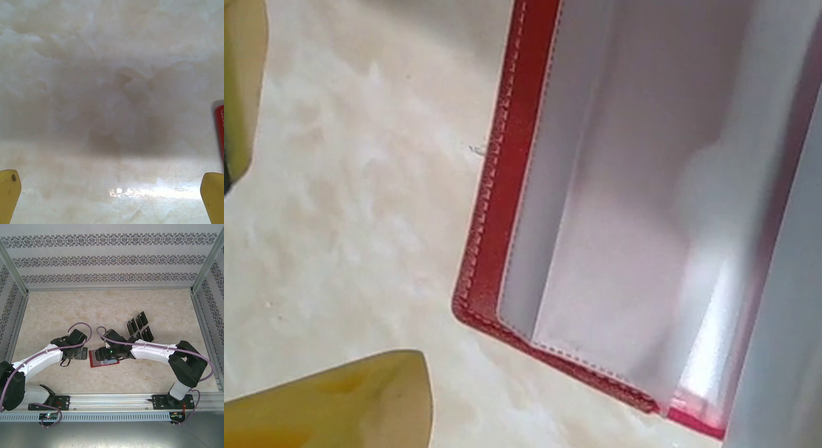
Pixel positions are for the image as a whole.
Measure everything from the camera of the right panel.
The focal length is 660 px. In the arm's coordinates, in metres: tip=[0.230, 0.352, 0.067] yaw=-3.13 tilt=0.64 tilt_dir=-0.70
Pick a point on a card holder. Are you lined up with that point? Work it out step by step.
Card holder: pixel (497, 229)
Where the gripper would land if it went straight down: (741, 285)
Offset right in the picture ≈ -0.066 m
Offset up in the picture ≈ 0.007 m
Picture right, in the arm's axes = (cos(yaw), sin(yaw)) = (cos(-3.13), sin(-3.13)) = (-1.000, -0.012)
Picture up, in the arm's axes = (-sin(yaw), cos(yaw)) = (0.012, -1.000)
Move = offset right × picture right + offset up × picture up = -0.066 × (-1.000, -0.012) + 0.007 × (0.012, -1.000) = (0.066, -0.006) m
Target = tip + move = (0.230, 0.352) + (0.066, -0.006) = (0.296, 0.346) m
Length of the move = √(0.066² + (-0.006)²) = 0.066 m
Lined up (within 0.02 m)? 0.066 ≥ 0.02, so no
